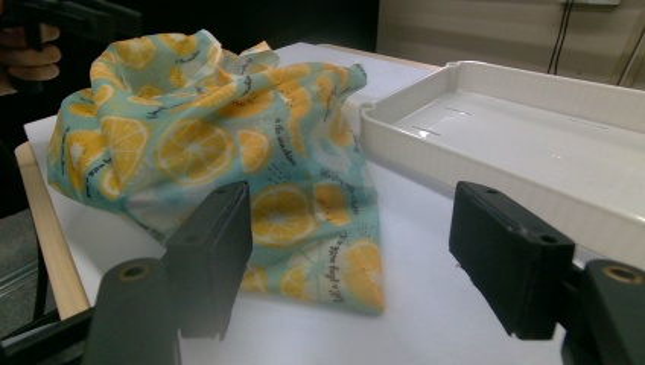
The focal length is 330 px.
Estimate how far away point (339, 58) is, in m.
0.60
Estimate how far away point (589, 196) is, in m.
0.26
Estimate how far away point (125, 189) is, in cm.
17.9
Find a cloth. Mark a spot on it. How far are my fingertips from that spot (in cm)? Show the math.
Where the fingertips would meet: at (348, 201), depth ≈ 11.2 cm
Cloth: at (198, 143), depth ≈ 20.2 cm
Ahead = object depth - fingertip depth = 20.2 - 11.2 = 9.0 cm
Right of the fingertips ≈ -8.4 cm
Down from the fingertips ≈ -3.0 cm
Straight-line distance = sqrt(ahead^2 + right^2 + down^2) = sqrt(9.0^2 + (-8.4)^2 + (-3.0)^2) = 12.7 cm
